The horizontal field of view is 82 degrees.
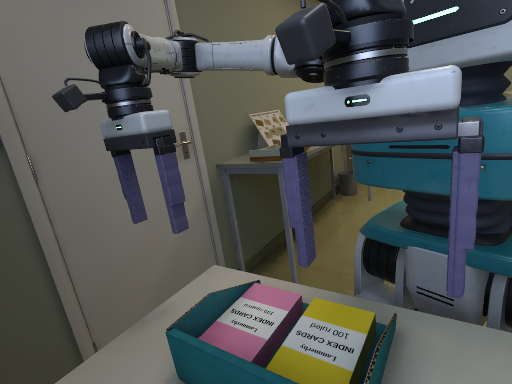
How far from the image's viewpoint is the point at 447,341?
32.9 centimetres

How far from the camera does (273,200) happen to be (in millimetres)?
2416

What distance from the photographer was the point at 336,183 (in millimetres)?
3663

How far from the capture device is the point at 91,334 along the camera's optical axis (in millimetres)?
1230

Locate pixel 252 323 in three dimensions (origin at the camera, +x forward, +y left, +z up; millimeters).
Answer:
(361, 4, -161)

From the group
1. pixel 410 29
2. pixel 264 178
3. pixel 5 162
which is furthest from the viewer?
pixel 264 178

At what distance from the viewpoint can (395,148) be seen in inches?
17.51

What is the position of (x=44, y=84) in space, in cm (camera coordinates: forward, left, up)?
(106.4, 76.6, 38.9)

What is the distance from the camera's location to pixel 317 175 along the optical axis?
124.36 inches

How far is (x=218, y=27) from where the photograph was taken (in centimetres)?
180.9

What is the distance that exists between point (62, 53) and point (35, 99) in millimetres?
212

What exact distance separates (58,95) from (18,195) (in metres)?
0.888

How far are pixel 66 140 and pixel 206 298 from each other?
1065mm

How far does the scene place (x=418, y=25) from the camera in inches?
14.49

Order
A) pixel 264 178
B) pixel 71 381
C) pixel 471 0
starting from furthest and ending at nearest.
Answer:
pixel 264 178, pixel 71 381, pixel 471 0

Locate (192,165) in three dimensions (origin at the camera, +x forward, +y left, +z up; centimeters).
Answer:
(166.9, 36.1, 15.1)

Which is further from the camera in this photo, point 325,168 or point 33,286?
point 325,168

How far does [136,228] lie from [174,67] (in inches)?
38.20

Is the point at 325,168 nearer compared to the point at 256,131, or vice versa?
the point at 256,131

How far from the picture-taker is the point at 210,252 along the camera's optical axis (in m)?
1.814

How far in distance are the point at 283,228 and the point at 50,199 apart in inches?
71.31

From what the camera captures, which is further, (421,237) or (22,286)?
(22,286)

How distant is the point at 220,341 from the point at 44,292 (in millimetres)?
1065
